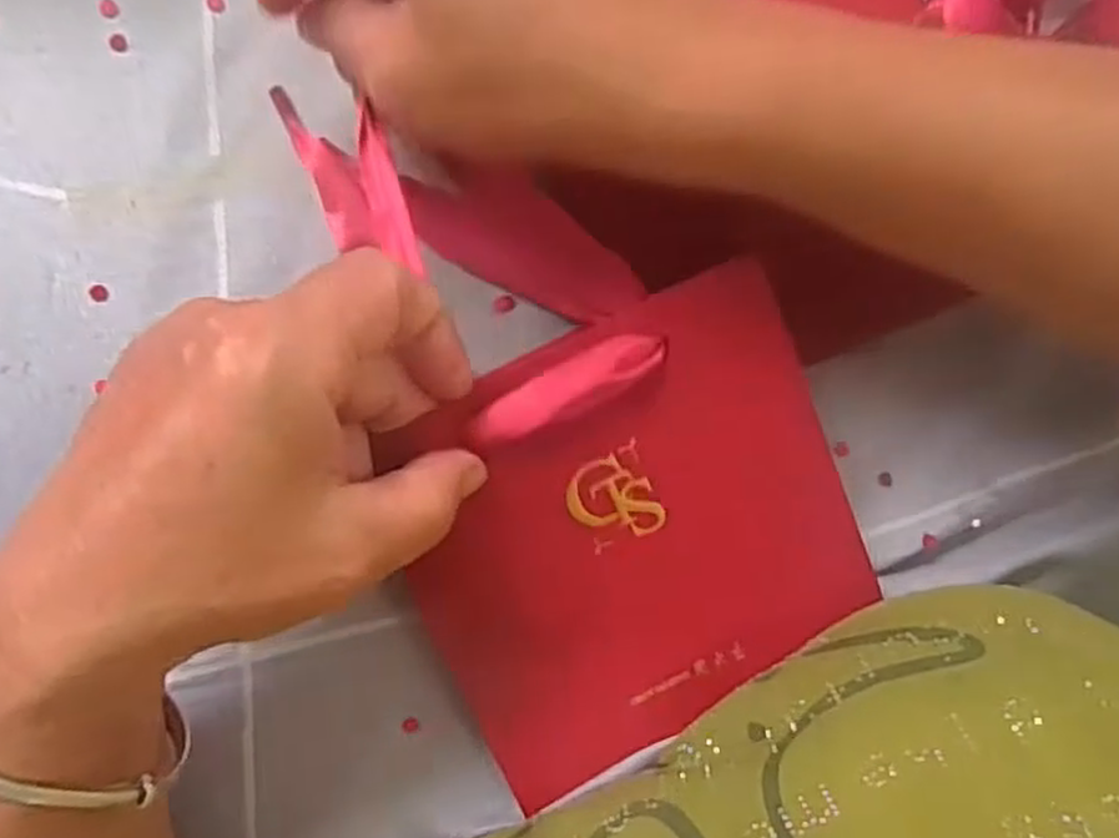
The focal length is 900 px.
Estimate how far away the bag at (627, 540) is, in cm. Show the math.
Edge pixels: (431, 648), (826, 439)
Real span ≈ 14.0 cm
Apparent span = √((826 − 431)² + (648 − 439)²) = 447 px
Depth = focal length × real span / apparent span = 900 × 14.0 / 447 = 28.2 cm
